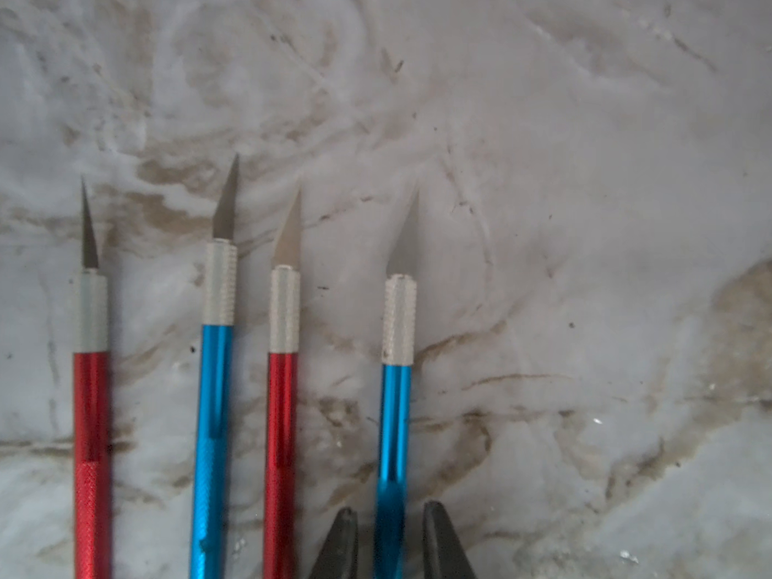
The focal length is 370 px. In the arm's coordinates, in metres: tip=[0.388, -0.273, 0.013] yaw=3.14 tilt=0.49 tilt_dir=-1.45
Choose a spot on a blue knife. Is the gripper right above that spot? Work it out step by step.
Blue knife: at (398, 408)
Going straight down, the gripper lands at: (384, 526)
Error right in the picture ≈ 0.004 m
Error up in the picture ≈ 0.028 m
Picture right, in the arm's axes = (cos(yaw), sin(yaw)) = (cos(3.14), sin(3.14)) = (-1.000, 0.002)
Picture up, in the arm's axes = (-sin(yaw), cos(yaw)) = (-0.002, -1.000)
Move = error right × picture right + error up × picture up = 0.004 × (-1.000, 0.002) + 0.028 × (-0.002, -1.000) = (-0.004, -0.028) m
Goal = tip + move = (0.388, -0.273) + (-0.004, -0.028) = (0.384, -0.301) m
Length of the move = √((-0.004)² + (-0.028)²) = 0.028 m
Lined up (within 0.02 m)? 0.028 ≥ 0.02, so no
